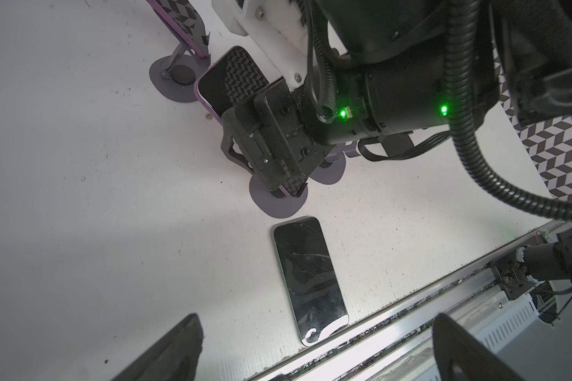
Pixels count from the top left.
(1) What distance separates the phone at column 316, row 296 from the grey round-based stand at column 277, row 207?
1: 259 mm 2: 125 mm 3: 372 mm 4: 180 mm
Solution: 2
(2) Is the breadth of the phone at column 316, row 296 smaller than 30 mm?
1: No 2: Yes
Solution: 1
